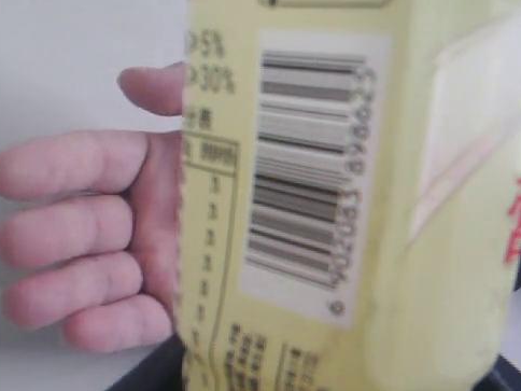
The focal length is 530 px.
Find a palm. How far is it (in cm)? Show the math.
Pixel: (111, 234)
Edge pixels: (78, 345), (83, 131)
Apparent span = √((83 - 78)² + (345 - 131)²) = 214 px
True span ≈ 6.6 cm
Depth = focal length · true span / apparent span = 530 · 6.6 / 214 = 16.3 cm
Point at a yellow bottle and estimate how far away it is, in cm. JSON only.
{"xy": [365, 136], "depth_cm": 6.6}
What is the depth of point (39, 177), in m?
0.150
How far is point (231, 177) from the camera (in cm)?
7.6
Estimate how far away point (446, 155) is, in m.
0.066
